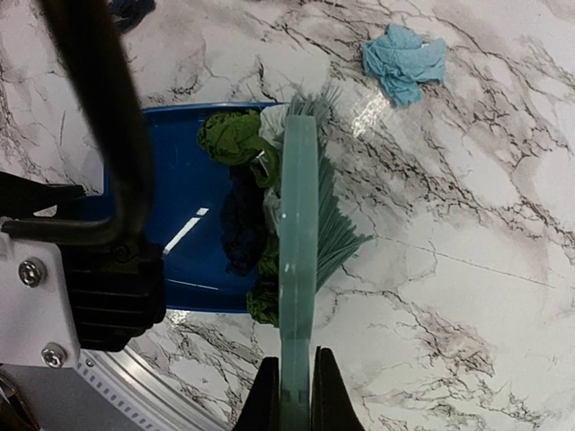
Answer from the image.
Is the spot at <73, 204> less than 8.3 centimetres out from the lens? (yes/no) no
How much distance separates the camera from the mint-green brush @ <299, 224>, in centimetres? 8.0 centimetres, roughly.
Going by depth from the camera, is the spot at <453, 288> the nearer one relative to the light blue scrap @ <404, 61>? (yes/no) no
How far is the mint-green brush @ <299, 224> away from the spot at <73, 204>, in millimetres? Just about 146 millimetres.
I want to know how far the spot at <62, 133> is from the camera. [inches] About 7.9 inches from the camera.
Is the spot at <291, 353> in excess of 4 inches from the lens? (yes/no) no
